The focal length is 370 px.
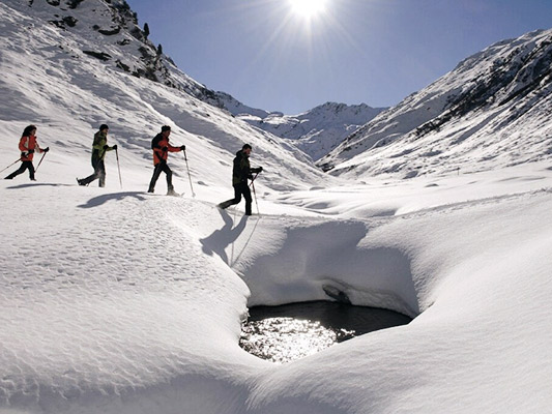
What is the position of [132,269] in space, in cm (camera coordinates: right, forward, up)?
(-233, 602, -101)

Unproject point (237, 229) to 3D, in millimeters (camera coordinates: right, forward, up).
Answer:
(-1047, 10153, -610)

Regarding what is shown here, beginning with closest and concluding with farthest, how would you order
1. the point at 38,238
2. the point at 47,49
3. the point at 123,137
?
the point at 38,238 → the point at 123,137 → the point at 47,49

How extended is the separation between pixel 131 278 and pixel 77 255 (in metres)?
0.97

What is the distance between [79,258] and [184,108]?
36217mm

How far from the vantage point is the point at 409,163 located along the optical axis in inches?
2892

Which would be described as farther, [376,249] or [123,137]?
[123,137]

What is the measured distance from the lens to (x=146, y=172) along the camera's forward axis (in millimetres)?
20531

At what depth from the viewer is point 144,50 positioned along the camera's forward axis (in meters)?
52.5

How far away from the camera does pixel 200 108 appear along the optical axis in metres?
42.9

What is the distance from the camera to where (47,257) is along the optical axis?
5628 mm

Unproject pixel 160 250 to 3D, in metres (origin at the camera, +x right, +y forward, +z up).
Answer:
(-2.17, 6.96, -0.82)

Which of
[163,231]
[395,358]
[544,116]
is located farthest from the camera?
[544,116]

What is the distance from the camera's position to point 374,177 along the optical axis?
69546 mm

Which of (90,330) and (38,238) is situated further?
(38,238)

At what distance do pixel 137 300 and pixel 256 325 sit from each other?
297 cm

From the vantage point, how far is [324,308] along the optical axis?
28.9 feet

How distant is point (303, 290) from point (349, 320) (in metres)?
1.44

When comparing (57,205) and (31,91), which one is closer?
(57,205)

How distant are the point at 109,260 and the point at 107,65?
1566 inches

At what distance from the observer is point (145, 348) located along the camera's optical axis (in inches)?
168

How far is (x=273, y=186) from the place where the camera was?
96.2 ft

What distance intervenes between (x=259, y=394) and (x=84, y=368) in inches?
71.5
